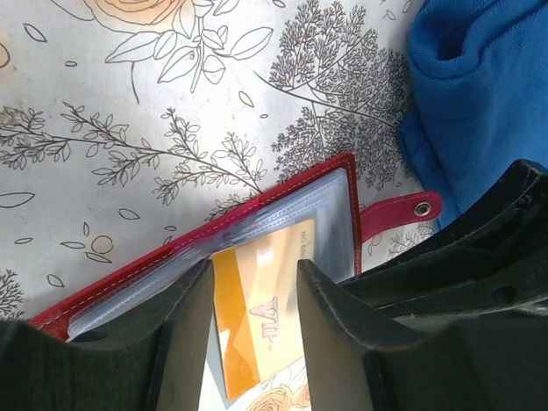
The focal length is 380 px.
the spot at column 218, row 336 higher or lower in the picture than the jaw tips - lower
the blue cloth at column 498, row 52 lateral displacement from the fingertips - 11.8 centimeters right
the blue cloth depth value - 18.3 centimeters
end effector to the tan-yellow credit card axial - 0.7 centimeters
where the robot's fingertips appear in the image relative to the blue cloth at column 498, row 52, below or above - below
